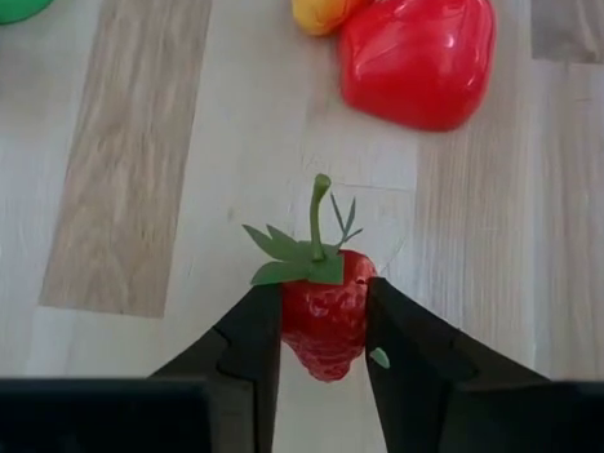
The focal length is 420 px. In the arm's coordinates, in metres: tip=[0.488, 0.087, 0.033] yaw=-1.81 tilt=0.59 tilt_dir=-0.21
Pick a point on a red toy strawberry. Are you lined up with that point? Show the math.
Red toy strawberry: pixel (320, 316)
Spot straight below the gripper: (323, 292)
Gap right in the picture ≈ -0.002 m
Gap up in the picture ≈ -0.006 m
Picture right, in the arm's axes = (cos(yaw), sin(yaw)) = (cos(-1.81), sin(-1.81)) = (-0.237, -0.972)
Picture up, in the arm's axes = (-sin(yaw), cos(yaw)) = (0.972, -0.237)
Move = gap right · picture right + gap up · picture up = -0.002 · (-0.237, -0.972) + (-0.006) · (0.972, -0.237) = (-0.005, 0.003) m
New position = tip + move = (0.488, 0.087) + (-0.005, 0.003) = (0.483, 0.090) m
Length of the move = √((-0.005)² + 0.003²) = 0.006 m
Lined up (within 0.02 m)? 0.006 < 0.02, so yes
